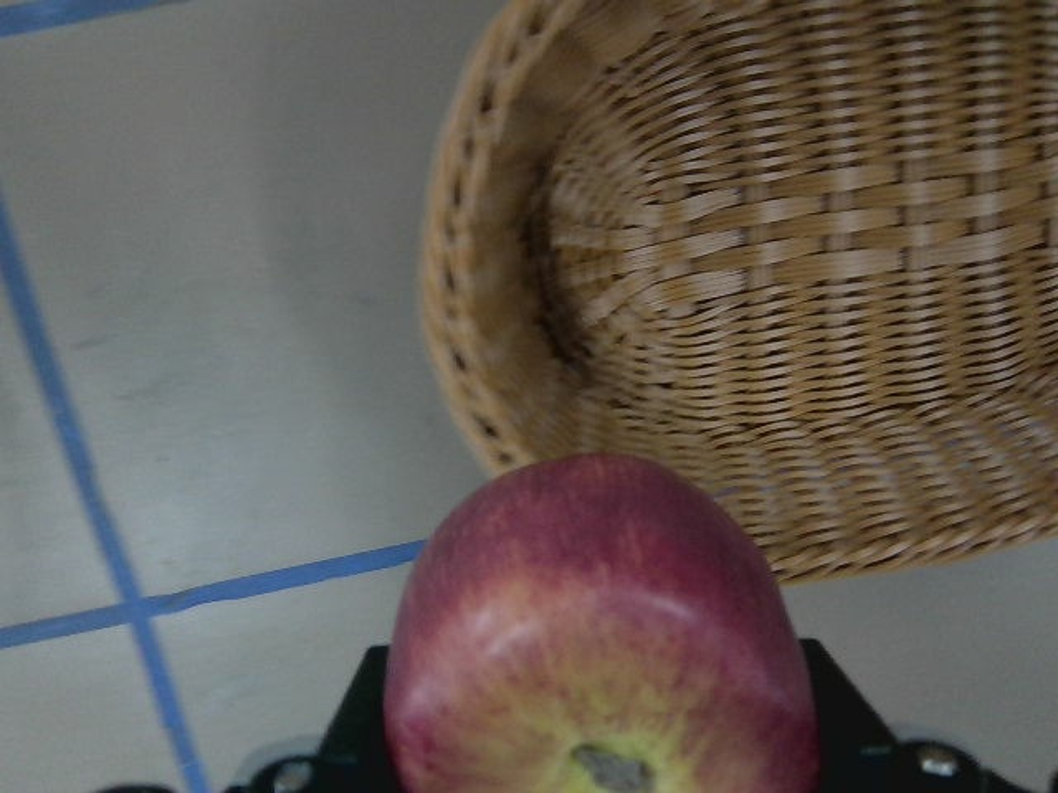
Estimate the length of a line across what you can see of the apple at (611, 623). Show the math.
True size ≈ 6.7 cm
Endpoints: (395, 623), (789, 623)
Size in the image = 789 - 395 = 394 px
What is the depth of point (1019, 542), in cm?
29.2
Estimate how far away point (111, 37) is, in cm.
25.9
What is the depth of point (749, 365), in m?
0.309
